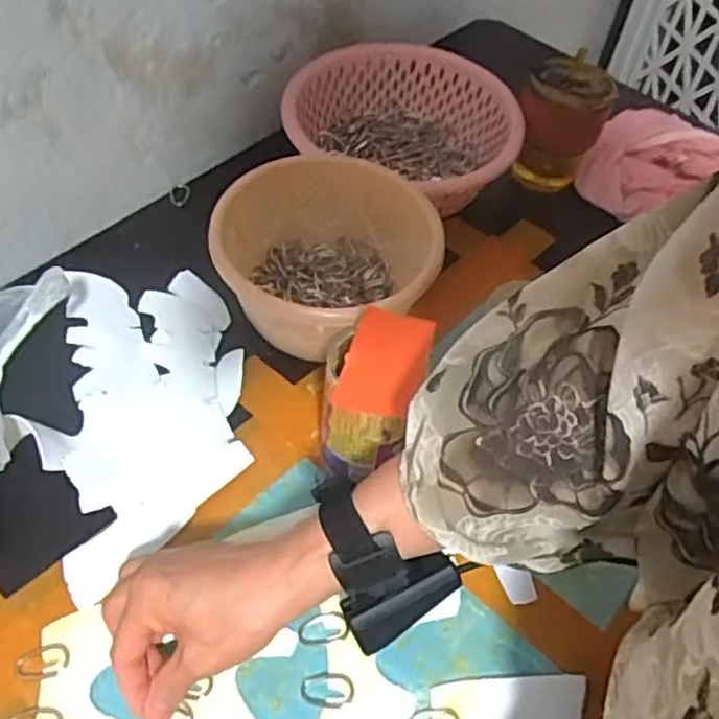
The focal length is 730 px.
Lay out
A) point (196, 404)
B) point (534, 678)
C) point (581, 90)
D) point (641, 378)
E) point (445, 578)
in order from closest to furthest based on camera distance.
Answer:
point (641, 378)
point (445, 578)
point (534, 678)
point (196, 404)
point (581, 90)

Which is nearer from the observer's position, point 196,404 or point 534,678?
point 534,678

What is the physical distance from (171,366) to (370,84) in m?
0.380

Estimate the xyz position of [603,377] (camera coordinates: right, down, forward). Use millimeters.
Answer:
(116, 9, 346)

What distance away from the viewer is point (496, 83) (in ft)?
2.329

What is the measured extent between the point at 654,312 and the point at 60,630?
0.398 m

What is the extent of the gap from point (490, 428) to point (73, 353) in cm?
36.9

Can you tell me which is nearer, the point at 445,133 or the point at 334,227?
the point at 334,227

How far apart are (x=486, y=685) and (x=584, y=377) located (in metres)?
0.231

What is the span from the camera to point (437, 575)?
41.3 centimetres

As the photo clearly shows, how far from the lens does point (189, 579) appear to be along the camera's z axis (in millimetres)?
395

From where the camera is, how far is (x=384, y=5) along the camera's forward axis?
79.2 centimetres

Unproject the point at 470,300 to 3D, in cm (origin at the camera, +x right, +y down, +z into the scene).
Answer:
(10.3, -5.5, 67.2)

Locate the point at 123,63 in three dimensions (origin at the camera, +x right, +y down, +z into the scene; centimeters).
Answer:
(-19.0, -23.9, 58.7)

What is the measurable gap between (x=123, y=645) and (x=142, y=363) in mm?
236

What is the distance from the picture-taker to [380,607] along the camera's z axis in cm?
40.9

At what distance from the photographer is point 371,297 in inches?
24.88

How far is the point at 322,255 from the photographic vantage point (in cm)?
65.2

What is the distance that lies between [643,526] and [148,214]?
517 millimetres

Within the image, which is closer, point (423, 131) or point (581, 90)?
point (581, 90)

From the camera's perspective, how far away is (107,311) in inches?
24.01

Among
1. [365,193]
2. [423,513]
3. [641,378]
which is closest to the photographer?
[641,378]

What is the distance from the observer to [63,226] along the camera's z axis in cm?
63.8
